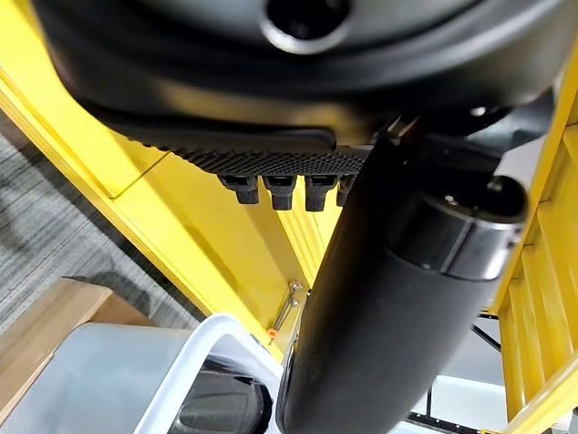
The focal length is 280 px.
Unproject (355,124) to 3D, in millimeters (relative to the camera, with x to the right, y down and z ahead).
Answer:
(13, -18, 56)

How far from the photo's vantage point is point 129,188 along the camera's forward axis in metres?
0.541

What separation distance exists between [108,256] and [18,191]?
22.2 cm

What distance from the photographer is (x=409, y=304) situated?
0.061 m

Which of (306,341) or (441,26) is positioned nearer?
(441,26)

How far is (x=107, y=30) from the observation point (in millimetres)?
46

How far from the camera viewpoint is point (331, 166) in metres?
0.089

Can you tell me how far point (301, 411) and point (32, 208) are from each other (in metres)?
0.724

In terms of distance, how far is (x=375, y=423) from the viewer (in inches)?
3.07

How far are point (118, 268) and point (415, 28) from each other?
2.776 feet

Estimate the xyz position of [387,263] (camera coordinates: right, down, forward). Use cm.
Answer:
(2.2, 1.0, 5.9)

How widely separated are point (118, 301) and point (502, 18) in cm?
63.1

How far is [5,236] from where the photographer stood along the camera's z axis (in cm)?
54.9

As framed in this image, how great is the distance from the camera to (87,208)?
67.1cm

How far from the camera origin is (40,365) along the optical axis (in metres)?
0.433

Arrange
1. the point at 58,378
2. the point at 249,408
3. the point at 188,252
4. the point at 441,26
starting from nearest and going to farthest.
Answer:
the point at 441,26 < the point at 58,378 < the point at 249,408 < the point at 188,252

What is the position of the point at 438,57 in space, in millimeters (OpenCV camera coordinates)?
(22, -24, 42)

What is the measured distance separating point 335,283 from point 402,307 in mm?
17

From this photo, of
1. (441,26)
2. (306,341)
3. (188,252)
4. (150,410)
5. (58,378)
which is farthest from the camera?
(188,252)

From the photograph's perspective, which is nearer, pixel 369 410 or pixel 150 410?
pixel 369 410

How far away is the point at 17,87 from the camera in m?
0.398

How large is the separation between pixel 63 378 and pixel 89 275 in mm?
320

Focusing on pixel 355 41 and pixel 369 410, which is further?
pixel 369 410
